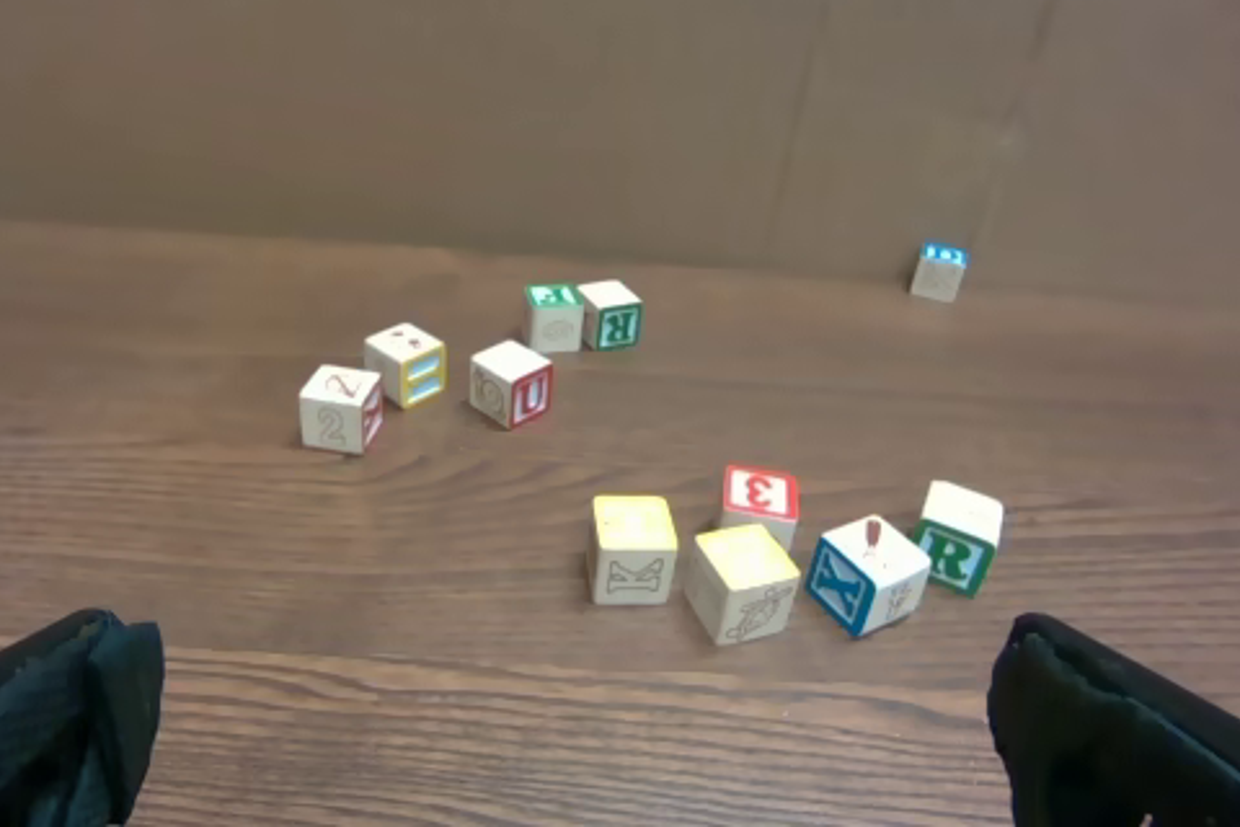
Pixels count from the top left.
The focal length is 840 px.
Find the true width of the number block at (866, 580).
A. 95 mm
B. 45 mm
B. 45 mm
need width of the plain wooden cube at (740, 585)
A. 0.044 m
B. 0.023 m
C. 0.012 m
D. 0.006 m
A. 0.044 m
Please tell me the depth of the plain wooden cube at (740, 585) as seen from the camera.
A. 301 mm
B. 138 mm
A. 301 mm
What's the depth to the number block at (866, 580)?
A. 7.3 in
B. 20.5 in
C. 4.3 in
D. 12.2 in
D. 12.2 in
